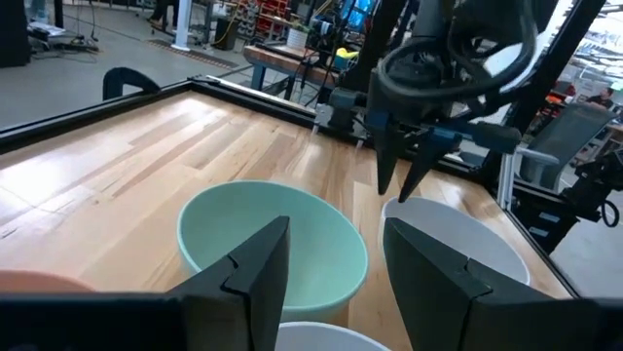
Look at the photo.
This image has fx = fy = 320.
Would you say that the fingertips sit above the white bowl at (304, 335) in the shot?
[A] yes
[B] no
A
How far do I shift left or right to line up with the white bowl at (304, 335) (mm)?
16 millimetres left
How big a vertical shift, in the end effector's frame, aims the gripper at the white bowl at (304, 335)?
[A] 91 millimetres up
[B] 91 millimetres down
B
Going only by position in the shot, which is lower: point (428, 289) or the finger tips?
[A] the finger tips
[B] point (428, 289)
B
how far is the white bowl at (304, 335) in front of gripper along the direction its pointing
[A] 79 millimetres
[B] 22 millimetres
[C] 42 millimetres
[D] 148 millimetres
C
